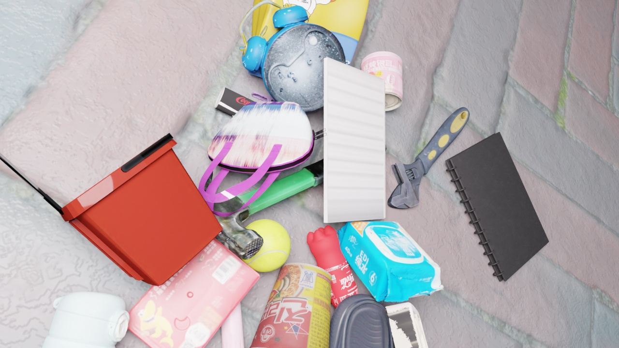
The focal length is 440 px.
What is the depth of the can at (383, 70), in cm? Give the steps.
Edge pixels: (370, 53), (400, 105)
Actual size: about 9.8 cm
Apparent size = sqrt((400 - 370)^2 + (105 - 53)^2) = 60 px
Distance from the camera = focal length * actual size / apparent size = 440 * 9.8 / 60 = 71.9 cm
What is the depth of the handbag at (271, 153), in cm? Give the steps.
Edge pixels: (200, 192), (303, 110)
Actual size: about 15.7 cm
Apparent size = sqrt((303 - 200)^2 + (192 - 110)^2) = 132 px
Distance from the camera = focal length * actual size / apparent size = 440 * 15.7 / 132 = 52.3 cm
